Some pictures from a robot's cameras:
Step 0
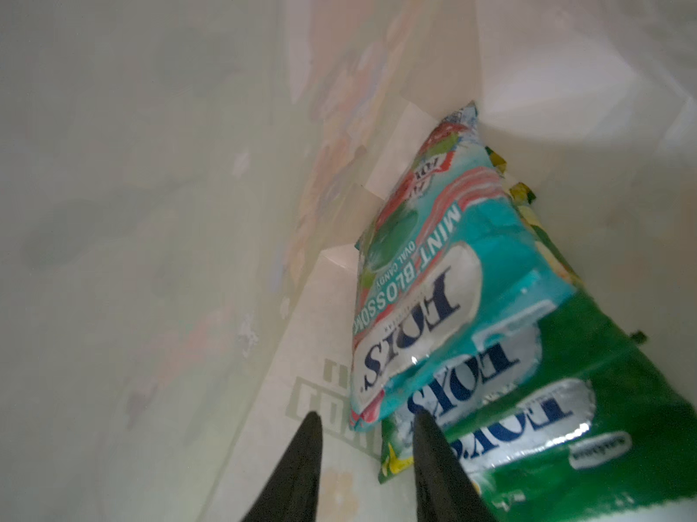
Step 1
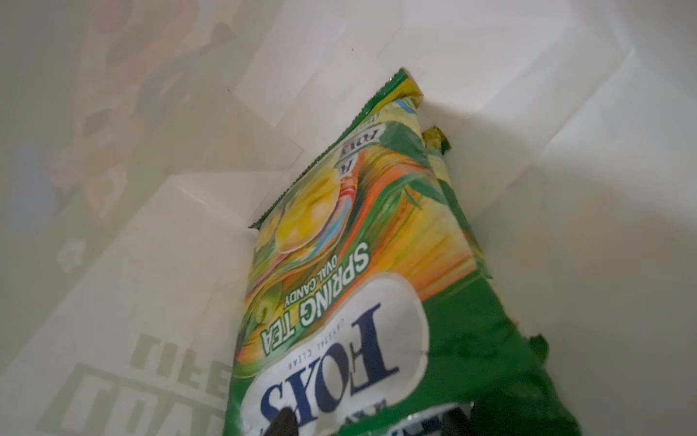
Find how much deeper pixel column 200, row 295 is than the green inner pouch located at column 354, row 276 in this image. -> 2.4in
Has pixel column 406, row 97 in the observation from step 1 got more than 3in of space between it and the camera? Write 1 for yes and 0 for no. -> 1
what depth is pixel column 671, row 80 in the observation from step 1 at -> 4.4in
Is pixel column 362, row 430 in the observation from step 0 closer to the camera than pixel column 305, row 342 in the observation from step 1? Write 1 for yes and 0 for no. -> 0
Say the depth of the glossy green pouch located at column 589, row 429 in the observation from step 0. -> 3.9in
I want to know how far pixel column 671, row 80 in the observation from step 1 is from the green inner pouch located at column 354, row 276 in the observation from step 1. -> 5.2in
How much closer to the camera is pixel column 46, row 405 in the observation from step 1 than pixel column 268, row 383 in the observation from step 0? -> 2.1in
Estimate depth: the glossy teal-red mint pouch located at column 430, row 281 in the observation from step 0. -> 5.1in
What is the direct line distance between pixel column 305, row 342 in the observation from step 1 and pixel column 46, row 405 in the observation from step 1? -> 3.6in
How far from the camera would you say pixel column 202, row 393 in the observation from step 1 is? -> 6.0in
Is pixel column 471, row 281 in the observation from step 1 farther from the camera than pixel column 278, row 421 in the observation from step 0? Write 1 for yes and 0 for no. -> 0
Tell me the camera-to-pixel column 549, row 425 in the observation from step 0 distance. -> 4.2in
